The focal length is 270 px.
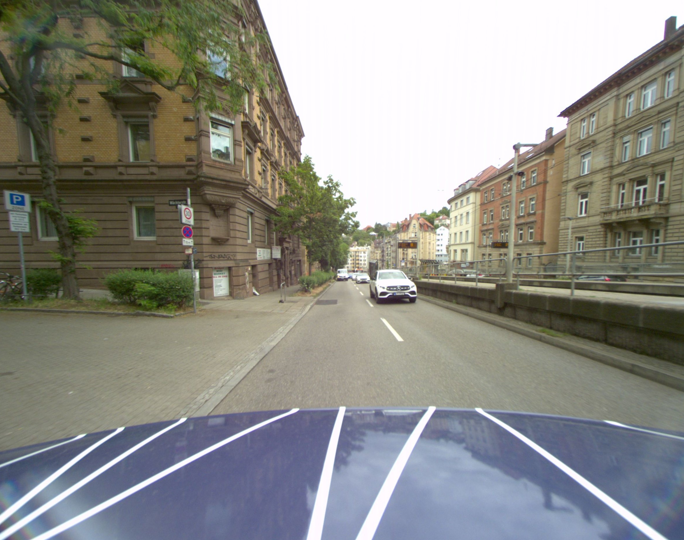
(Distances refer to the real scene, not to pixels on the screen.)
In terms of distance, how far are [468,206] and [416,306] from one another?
4534 centimetres

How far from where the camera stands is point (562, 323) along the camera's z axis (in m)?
5.36

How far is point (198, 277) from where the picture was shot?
1204 centimetres

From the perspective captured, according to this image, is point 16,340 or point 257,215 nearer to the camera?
point 16,340

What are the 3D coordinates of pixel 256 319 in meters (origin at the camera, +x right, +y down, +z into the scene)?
(-2.94, 1.72, 9.09)

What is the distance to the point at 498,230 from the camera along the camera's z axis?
131ft

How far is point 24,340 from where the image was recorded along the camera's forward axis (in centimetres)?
578

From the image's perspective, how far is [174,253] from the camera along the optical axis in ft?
40.0

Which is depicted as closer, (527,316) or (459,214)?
(527,316)

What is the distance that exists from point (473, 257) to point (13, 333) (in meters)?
53.2

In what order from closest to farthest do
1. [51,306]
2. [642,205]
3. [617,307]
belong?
[617,307] < [51,306] < [642,205]

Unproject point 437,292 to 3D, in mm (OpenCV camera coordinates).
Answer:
(4613, 1104, 12857)

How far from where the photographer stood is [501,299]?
7.41 metres

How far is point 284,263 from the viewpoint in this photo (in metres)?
21.9

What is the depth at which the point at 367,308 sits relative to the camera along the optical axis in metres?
12.0

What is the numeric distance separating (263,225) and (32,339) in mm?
12619

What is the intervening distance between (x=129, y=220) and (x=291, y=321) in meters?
9.56

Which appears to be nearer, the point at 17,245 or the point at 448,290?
the point at 448,290

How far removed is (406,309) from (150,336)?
8.69 meters

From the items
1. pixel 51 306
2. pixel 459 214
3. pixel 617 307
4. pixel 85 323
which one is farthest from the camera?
pixel 459 214

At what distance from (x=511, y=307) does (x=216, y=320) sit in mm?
8795

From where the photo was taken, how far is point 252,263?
15071 mm

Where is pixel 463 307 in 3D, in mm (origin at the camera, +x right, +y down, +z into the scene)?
(4536, 1389, 9843)
